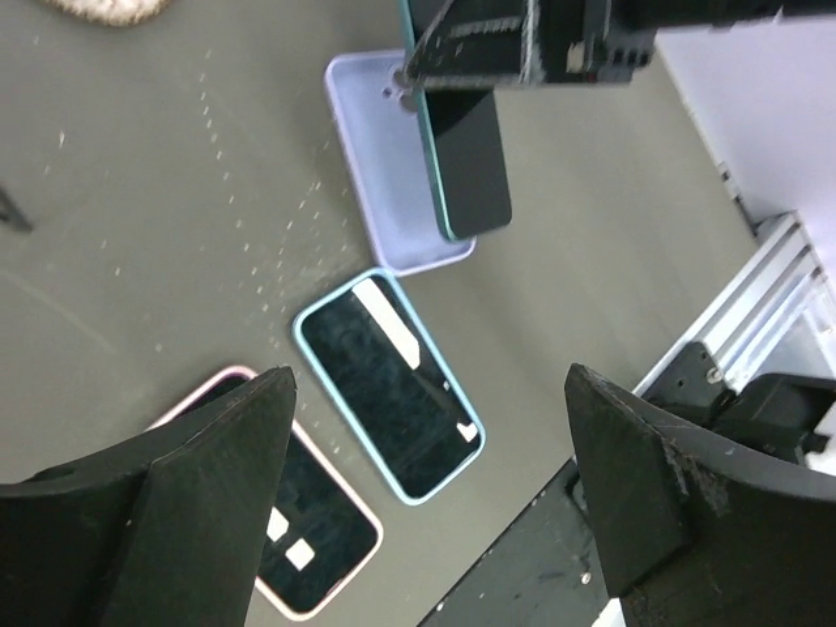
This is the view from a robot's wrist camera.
**How distant is the phone at pixel <363, 340> from the gripper fingertips, in centimetres?**
19.1 centimeters

**What advance is still needed to bring the fingertips level with the lilac case at pixel <379, 131>, in centimetres?**
24.7 centimeters

**Is the lilac case at pixel <379, 131> leftwards compared to the claw? (Y/N)**
Y

